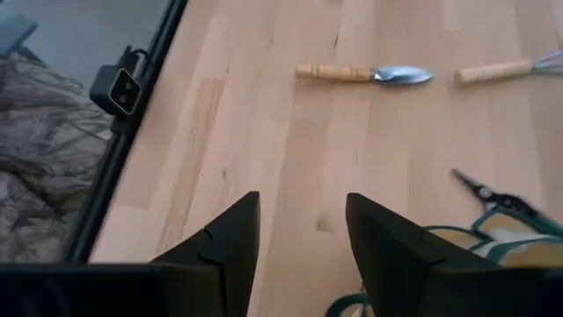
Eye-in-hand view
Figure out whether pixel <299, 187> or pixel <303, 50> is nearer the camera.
Pixel <299, 187>, I think.
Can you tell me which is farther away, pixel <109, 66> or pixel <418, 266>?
pixel <109, 66>
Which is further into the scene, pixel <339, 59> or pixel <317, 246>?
Pixel <339, 59>, by depth.
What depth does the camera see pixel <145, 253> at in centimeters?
That's 29.9 centimeters.
